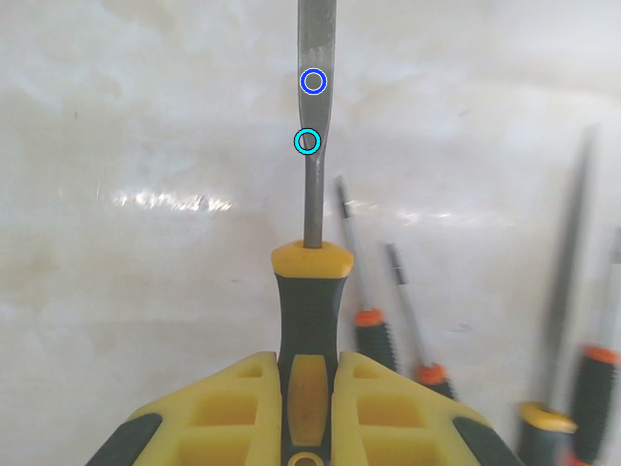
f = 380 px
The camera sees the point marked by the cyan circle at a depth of 3.1 inches.
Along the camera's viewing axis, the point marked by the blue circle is 3.0 inches out.
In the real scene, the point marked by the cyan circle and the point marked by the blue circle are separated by 0.5 inches, point to point.
